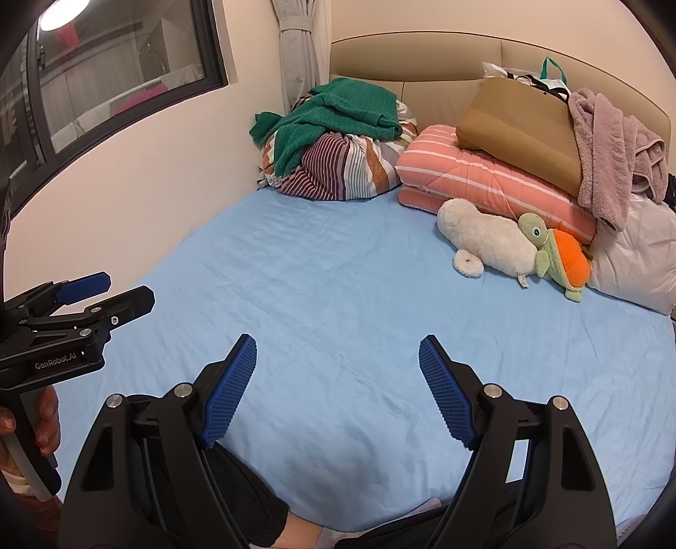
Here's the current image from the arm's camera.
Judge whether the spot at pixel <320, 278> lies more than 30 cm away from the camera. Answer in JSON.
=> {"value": true}
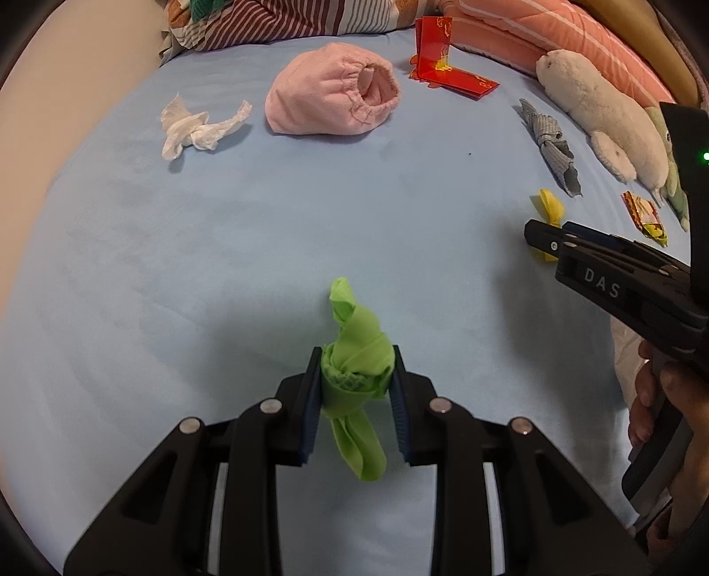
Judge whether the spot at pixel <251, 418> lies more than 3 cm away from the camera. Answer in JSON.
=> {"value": true}
